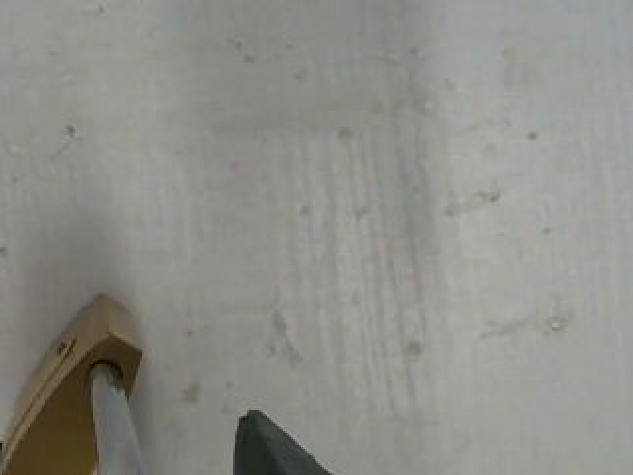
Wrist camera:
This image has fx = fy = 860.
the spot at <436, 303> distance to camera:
0.226m.
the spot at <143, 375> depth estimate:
0.212m.
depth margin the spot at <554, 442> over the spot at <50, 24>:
0.031m.
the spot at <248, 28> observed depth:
0.213m.
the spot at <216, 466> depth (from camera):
0.217m.
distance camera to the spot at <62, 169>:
0.206m.
